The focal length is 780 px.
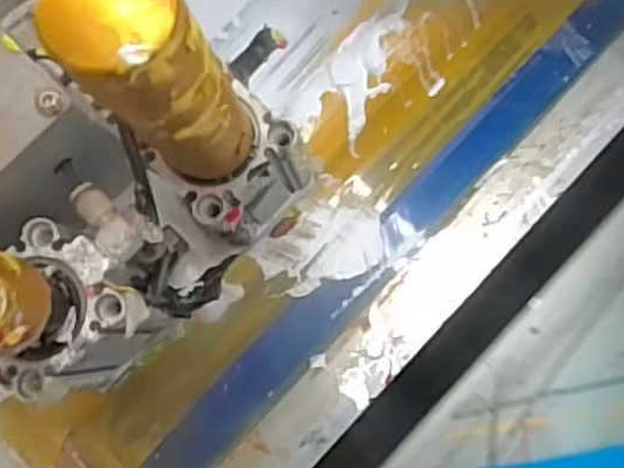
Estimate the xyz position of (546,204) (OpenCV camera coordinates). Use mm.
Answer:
(145, -18, 474)

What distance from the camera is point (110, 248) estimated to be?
0.267 meters

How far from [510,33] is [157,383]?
1.071 feet

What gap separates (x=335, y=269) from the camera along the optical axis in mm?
504

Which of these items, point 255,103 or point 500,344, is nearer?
point 255,103

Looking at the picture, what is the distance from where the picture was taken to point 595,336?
0.517m

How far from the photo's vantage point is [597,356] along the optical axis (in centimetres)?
51.3

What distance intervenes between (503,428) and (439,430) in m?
0.041

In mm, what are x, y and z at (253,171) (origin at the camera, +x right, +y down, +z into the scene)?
(-20, -21, 266)

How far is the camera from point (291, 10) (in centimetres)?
54.0

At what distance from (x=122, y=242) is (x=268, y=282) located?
243mm

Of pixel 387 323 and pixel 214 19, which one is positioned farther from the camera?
pixel 214 19

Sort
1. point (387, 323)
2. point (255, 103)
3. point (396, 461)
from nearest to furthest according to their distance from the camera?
point (255, 103) → point (387, 323) → point (396, 461)

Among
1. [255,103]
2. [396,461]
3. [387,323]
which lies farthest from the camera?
[396,461]

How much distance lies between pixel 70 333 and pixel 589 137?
0.345 meters

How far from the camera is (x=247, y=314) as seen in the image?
0.506 metres

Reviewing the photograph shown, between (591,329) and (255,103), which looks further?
(591,329)

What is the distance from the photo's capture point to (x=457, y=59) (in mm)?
516

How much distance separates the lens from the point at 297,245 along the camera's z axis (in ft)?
1.669

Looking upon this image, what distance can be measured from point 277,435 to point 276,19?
0.908ft

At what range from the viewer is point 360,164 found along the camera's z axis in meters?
0.510

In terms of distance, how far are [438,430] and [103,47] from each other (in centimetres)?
41.6

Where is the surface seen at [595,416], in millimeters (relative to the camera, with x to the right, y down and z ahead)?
(184, 118, 504)
